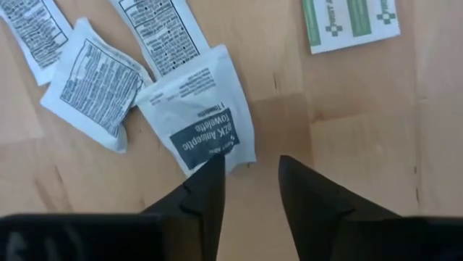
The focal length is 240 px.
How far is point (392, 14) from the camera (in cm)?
9.2
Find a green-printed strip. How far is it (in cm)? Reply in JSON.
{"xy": [350, 21], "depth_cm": 9.3}
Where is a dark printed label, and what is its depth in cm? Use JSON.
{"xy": [205, 139], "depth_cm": 11.2}
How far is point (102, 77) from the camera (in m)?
0.113
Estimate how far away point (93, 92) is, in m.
0.115
